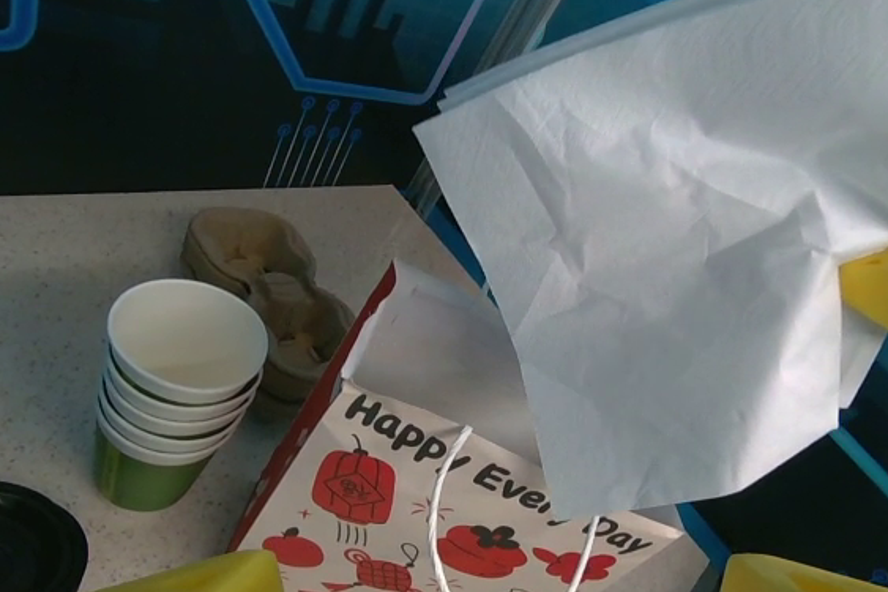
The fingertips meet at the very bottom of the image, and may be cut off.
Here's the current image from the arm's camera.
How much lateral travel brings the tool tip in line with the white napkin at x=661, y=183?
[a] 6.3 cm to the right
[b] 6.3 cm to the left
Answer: a
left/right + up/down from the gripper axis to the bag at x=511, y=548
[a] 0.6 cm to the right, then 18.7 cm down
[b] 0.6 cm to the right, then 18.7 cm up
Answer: a
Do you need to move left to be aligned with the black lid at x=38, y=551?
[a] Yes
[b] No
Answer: a
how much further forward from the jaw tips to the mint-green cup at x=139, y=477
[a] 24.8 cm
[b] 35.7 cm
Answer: a
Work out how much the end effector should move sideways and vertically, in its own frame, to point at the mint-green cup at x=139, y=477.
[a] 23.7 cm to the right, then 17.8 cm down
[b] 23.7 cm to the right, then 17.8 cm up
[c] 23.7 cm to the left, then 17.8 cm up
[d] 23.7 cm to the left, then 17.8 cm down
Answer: d
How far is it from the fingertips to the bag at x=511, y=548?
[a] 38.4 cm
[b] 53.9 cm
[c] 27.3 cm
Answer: c
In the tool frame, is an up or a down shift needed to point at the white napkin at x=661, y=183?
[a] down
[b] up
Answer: b
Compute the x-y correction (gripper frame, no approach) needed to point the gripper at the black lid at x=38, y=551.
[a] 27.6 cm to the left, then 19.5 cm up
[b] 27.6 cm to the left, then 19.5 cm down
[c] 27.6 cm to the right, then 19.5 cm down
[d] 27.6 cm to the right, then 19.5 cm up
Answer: b
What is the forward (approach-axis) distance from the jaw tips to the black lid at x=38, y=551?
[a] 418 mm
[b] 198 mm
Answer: b
